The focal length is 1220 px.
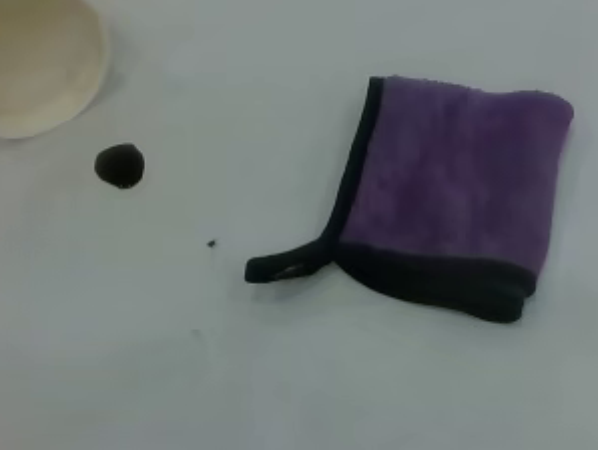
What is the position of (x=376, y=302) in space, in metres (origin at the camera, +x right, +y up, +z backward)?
(0.036, -0.036, -0.573)

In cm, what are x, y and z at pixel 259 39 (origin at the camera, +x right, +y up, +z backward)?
(-2.1, 10.3, -68.7)

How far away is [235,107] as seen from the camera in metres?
0.659

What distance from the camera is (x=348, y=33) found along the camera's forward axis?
2.237 ft

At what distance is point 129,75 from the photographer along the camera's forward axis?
0.683 metres

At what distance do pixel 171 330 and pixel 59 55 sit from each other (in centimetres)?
19.0

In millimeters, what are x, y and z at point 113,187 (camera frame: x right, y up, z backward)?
(-95, 19, -636)

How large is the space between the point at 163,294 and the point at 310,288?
0.071 m

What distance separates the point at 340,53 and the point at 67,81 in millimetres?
150

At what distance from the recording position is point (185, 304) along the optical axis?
1.923ft

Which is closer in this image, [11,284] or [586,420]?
[586,420]

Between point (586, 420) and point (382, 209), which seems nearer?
point (586, 420)

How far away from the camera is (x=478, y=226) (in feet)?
1.889

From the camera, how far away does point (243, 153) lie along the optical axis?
0.638m

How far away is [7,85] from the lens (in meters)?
0.678

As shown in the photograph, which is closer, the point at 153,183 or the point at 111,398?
the point at 111,398

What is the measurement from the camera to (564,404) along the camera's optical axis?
1.731ft

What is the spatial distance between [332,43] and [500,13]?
9.4cm

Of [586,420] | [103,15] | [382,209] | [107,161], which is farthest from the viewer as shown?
[103,15]

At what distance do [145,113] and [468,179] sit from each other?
18.3 centimetres

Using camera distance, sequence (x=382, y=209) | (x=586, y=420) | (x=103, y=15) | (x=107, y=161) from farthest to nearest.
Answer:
(x=103, y=15), (x=107, y=161), (x=382, y=209), (x=586, y=420)

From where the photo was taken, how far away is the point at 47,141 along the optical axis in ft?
2.169

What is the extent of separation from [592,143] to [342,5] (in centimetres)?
16.9
